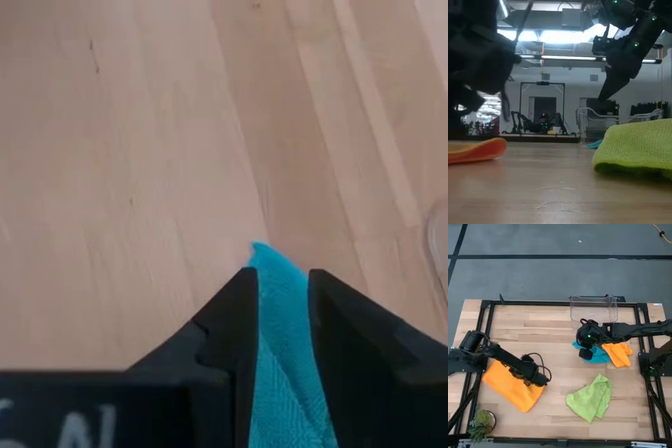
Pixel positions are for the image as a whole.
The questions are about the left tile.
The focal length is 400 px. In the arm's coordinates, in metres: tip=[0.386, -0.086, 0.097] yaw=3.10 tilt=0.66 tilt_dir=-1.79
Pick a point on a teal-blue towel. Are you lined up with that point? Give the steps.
Teal-blue towel: at (282, 336)
Going straight down, the gripper lands at: (245, 318)
Error right in the image ≈ 0.017 m
Error up in the image ≈ -0.009 m
Image right, in the arm's axes = (cos(yaw), sin(yaw)) = (cos(3.10), sin(3.10)) = (-0.999, 0.042)
Image up, in the arm's axes = (-sin(yaw), cos(yaw)) = (-0.042, -0.999)
Move = error right · image right + error up · image up = 0.017 · (-0.999, 0.042) + (-0.009) · (-0.042, -0.999) = (-0.017, 0.010) m
New position = tip + move = (0.386, -0.086) + (-0.017, 0.010) = (0.369, -0.076) m
Distance to move = √((-0.017)² + 0.010²) = 0.01972 m
Lined up (within 0.02 m)? 0.01972 < 0.02, so yes
